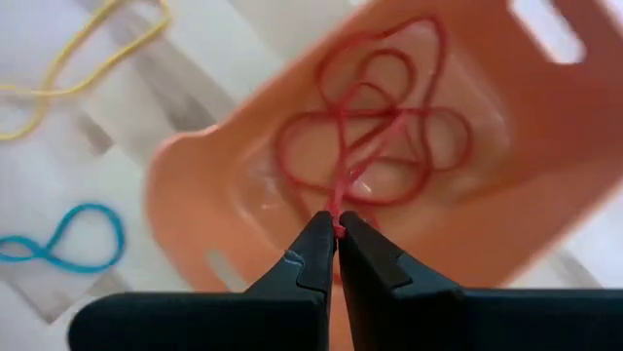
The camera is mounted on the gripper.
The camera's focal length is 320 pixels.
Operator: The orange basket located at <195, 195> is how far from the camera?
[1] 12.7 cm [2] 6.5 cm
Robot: 1
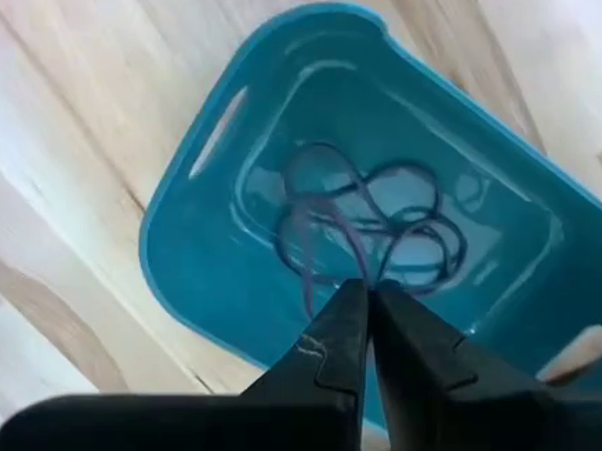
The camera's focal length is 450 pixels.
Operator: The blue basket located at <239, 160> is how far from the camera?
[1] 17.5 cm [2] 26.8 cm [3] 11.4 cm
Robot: 1
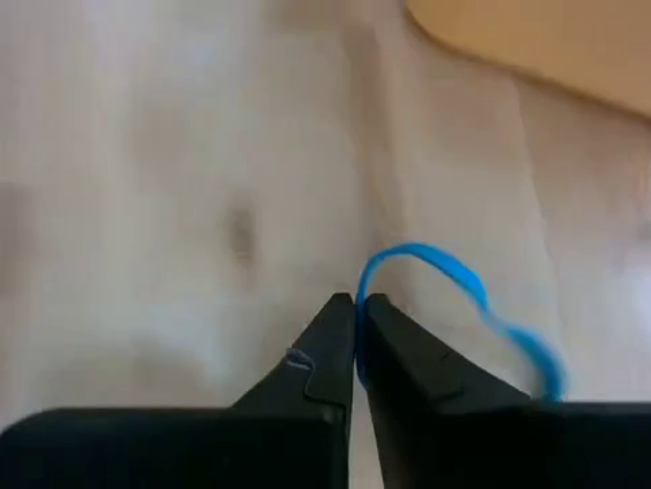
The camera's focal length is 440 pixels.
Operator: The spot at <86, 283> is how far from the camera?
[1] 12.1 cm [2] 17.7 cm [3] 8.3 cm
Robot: 1
